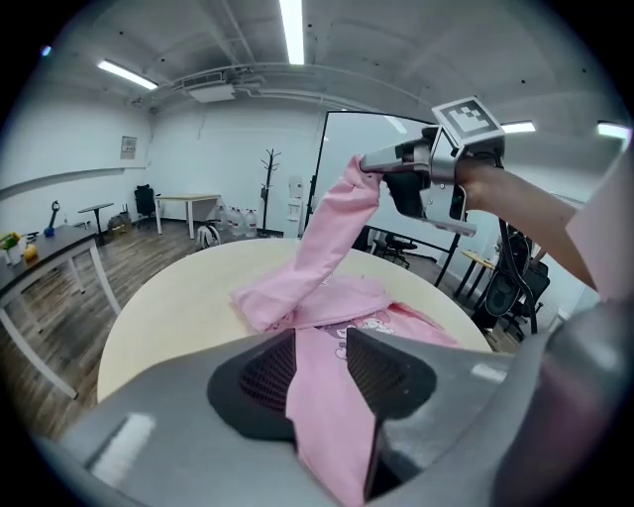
Input: distance camera point (250, 170)
Output: 2.64 meters
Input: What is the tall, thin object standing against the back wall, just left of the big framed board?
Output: It is a coat rack.
Input: From the camera's point of view, which is nearer: point (280, 312) or point (238, 134)?
Output: point (280, 312)
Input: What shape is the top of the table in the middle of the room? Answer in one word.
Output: Round
Input: Find the distance between the sleeve at pixel (331, 234) and the camera.
Output: 0.24 meters
Input: Point (421, 268) is how far from point (238, 134)?
Output: 4.84 meters
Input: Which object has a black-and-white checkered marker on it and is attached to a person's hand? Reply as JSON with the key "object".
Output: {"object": "gripper"}
